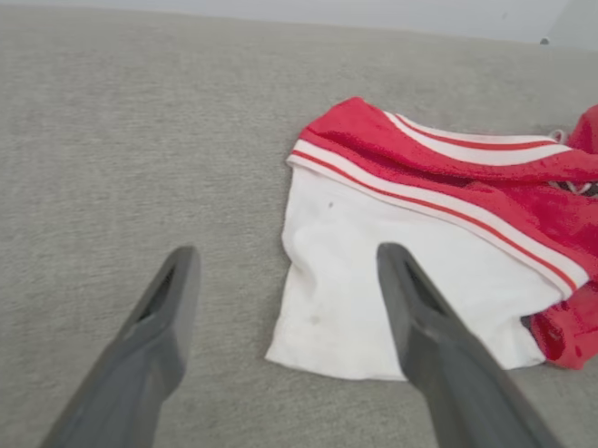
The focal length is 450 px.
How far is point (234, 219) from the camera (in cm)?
22.1
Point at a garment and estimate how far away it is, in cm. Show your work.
Position in the image: (484, 231)
Edge pixels: (526, 136), (533, 365)
Apparent span = sqrt((533 - 526)^2 + (365 - 136)^2) = 229 px
Real span ≈ 12.8 cm
Depth = focal length * real span / apparent span = 450 * 12.8 / 229 = 25.2 cm
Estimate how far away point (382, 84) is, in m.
0.336
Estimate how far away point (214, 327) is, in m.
0.186
